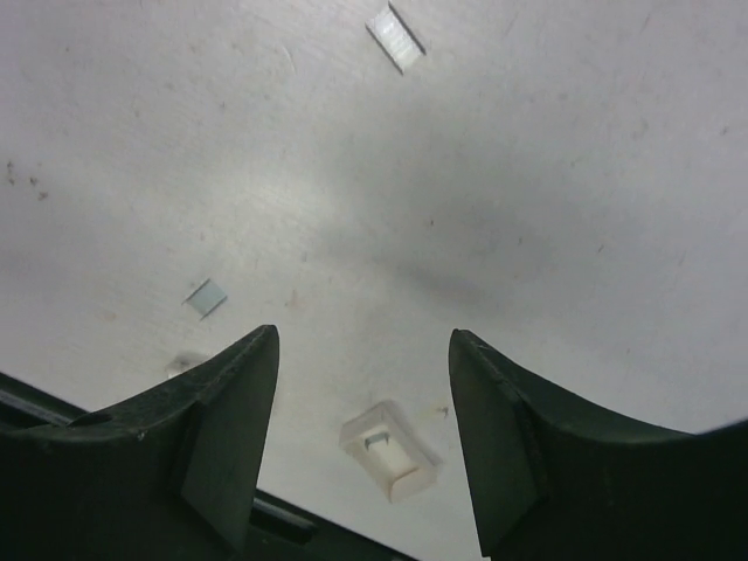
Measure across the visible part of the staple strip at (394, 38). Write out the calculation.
Physical size: about 1.3 cm
Edge pixels: (381, 48), (408, 28)
Apparent size = sqrt((408 - 381)^2 + (48 - 28)^2) = 34 px
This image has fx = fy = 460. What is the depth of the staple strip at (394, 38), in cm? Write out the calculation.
Distance from the camera = focal length * physical size / apparent size = 460 * 1.3 / 34 = 17.6 cm
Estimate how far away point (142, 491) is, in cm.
6.1
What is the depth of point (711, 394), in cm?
23.8
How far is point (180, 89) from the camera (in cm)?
19.9
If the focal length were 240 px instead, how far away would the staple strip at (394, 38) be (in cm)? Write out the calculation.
Distance from the camera = focal length * physical size / apparent size = 240 * 1.3 / 34 = 9.2 cm
